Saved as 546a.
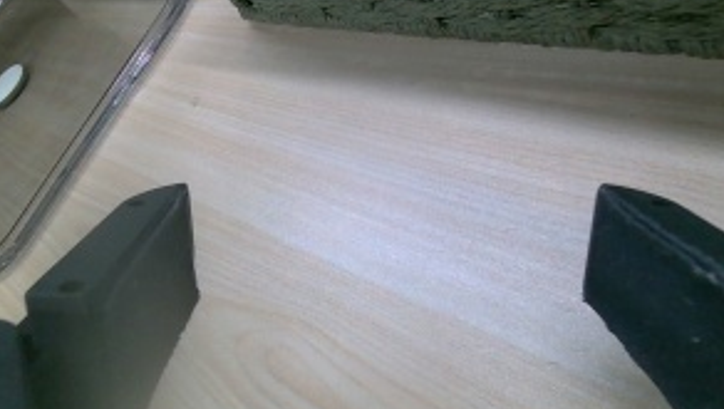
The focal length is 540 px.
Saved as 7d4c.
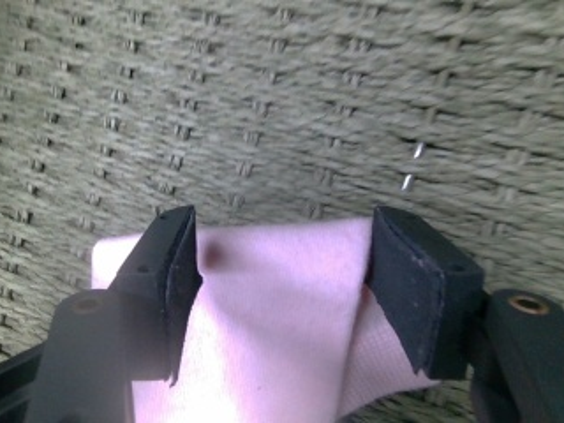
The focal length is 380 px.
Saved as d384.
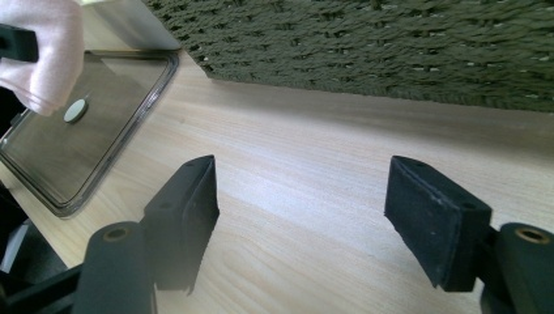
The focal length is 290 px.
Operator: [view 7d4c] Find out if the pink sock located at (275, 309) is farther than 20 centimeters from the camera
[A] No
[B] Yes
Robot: [A] No
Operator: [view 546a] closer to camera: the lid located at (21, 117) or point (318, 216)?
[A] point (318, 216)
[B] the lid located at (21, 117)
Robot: [A] point (318, 216)
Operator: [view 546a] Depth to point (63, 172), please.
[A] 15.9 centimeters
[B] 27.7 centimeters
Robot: [B] 27.7 centimeters
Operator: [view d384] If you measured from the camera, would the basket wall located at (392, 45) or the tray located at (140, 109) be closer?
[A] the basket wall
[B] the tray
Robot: [A] the basket wall
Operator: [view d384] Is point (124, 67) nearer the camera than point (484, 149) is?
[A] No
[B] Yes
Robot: [A] No
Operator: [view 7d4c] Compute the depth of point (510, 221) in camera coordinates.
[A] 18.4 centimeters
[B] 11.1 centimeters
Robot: [B] 11.1 centimeters
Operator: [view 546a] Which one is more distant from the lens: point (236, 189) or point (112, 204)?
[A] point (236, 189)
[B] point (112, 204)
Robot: [B] point (112, 204)
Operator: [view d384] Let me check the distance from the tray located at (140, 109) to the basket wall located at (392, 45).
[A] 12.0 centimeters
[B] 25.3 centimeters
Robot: [B] 25.3 centimeters
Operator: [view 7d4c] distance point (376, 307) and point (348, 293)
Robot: 0.9 centimeters.
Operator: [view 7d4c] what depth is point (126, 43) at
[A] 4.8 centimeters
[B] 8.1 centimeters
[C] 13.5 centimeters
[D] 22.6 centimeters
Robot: [C] 13.5 centimeters
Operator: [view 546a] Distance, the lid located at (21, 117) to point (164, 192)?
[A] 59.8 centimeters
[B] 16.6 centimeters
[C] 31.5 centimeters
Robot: [C] 31.5 centimeters
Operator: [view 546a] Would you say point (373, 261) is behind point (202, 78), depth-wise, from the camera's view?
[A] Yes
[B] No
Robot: [B] No
